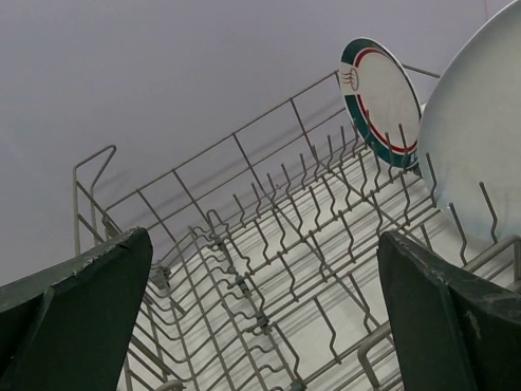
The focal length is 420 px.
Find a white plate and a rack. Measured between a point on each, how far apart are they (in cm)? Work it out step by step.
White plate: at (375, 85), depth ≈ 60.1 cm
Rack: at (262, 317), depth ≈ 53.5 cm
Gap across the image ≈ 35.6 cm
Depth gap = 60.1 - 53.5 = 6.6 cm
Total distance = √(gap across the image² + depth gap²) = √(35.6² + 6.6²) = 36.2 cm
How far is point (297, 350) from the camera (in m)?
0.499
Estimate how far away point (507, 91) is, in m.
0.389
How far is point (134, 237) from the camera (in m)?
0.137
